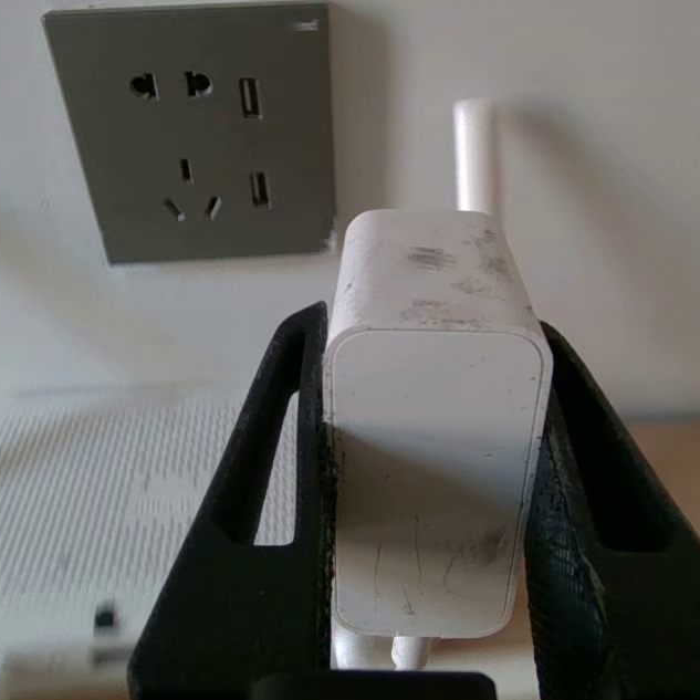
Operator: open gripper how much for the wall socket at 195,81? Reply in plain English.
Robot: The estimated width of the wall socket at 195,81 is 3.3 inches.
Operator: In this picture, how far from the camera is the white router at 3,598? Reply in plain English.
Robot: From the viewpoint of this photo, the white router at 3,598 is 9.2 inches away.
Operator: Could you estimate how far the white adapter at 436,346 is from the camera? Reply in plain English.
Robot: The white adapter at 436,346 appears at a camera distance of 3.4 inches.
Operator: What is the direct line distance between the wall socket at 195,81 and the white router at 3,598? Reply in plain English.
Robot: distance from the wall socket at 195,81 to the white router at 3,598 is roughly 7.0 inches
